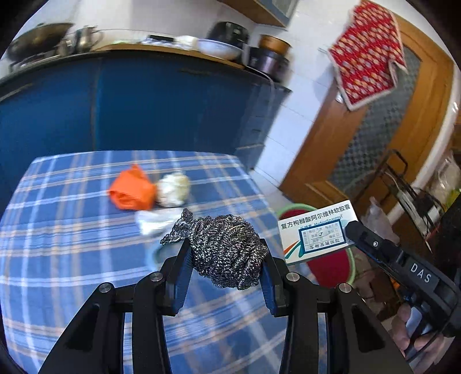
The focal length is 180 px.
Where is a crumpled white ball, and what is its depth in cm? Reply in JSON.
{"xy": [173, 190], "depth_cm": 25.4}
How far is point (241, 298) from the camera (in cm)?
20.2
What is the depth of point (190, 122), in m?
0.729
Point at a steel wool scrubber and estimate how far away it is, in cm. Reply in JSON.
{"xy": [228, 250], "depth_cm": 9.4}
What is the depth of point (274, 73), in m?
0.921
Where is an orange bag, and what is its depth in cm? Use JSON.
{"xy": [131, 191], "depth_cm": 22.7}
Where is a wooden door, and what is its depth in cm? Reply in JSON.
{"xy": [374, 144], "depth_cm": 83.0}
